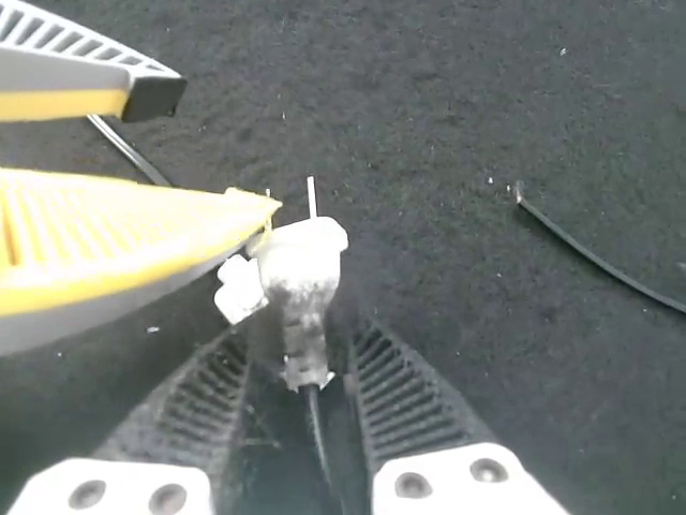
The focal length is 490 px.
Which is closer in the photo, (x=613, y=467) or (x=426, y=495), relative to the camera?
(x=426, y=495)

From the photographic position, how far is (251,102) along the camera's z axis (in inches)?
8.59

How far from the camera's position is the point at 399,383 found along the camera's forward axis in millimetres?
98

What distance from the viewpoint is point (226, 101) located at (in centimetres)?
21.7

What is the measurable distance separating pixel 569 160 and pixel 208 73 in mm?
169

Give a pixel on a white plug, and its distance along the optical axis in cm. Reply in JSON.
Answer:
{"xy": [298, 269], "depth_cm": 11.1}

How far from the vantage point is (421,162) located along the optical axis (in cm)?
21.7

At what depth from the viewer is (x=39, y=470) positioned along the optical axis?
0.545 feet

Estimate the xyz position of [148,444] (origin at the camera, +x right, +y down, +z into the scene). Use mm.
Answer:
(-32, 32, 82)

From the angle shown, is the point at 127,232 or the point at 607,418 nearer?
the point at 127,232

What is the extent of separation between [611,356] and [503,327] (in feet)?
0.14

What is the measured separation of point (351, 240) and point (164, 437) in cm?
12.9

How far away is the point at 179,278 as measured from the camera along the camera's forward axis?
0.307 feet

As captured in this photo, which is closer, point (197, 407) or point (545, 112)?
point (197, 407)

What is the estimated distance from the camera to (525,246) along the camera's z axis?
208 millimetres

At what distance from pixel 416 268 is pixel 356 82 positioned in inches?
3.64

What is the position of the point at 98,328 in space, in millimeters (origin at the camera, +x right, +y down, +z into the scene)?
(-90, 29, 183)

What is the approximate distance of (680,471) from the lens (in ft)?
0.59
